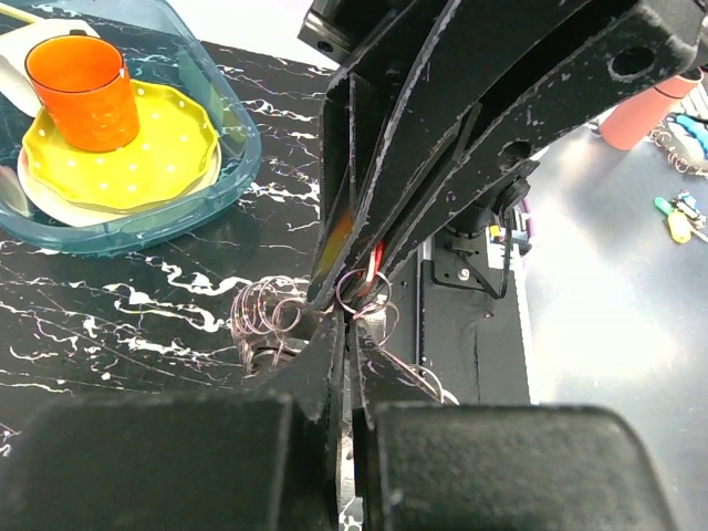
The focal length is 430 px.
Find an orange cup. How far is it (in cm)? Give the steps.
Location: (77, 72)
Opposite edges: (46, 108), (128, 75)
Size in the image = sqrt((128 - 46)^2 + (108 - 75)^2) = 88 px
Physical size ≈ 8.5 cm
Depth = focal length * physical size / size in the image = 430 * 8.5 / 88 = 41.5 cm
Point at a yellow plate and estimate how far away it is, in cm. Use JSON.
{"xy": [170, 152], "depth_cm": 49.8}
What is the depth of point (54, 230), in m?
0.36
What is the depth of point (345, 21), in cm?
14.1
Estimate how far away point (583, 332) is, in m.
0.51
